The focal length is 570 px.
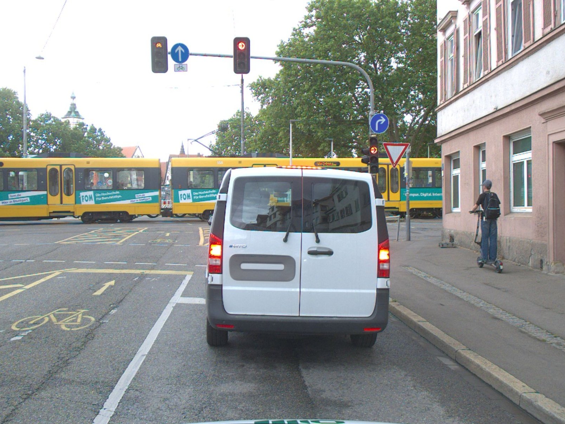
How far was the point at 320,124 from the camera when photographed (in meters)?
42.1

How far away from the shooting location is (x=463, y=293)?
9.67 metres

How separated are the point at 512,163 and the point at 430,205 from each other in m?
19.8

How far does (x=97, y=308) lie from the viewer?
26.6 feet

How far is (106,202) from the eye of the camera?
3089 cm

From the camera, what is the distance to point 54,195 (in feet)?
99.4

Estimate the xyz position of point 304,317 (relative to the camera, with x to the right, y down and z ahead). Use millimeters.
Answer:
(210, 949, 5420)

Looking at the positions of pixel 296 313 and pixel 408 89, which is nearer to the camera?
pixel 296 313

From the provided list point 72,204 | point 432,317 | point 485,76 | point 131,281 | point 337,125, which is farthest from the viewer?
point 337,125

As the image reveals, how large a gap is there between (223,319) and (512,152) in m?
11.0

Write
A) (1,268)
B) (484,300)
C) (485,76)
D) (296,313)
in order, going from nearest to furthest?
(296,313) < (484,300) < (1,268) < (485,76)

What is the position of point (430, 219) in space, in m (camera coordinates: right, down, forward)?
(8.42, 0.41, 32.68)

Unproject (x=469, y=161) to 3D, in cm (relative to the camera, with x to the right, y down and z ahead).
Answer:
(548, -141, 1685)

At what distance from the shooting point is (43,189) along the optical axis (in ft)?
106

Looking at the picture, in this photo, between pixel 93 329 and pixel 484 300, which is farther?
pixel 484 300

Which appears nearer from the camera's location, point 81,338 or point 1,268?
point 81,338

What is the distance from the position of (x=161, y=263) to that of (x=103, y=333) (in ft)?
22.7

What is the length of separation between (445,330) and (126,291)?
17.3ft

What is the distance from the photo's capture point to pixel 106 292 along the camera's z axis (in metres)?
9.45

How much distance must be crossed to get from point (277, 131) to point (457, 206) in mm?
30857

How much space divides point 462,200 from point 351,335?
13009 millimetres

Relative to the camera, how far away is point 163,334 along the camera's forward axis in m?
6.69

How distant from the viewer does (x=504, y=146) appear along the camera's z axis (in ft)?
46.7
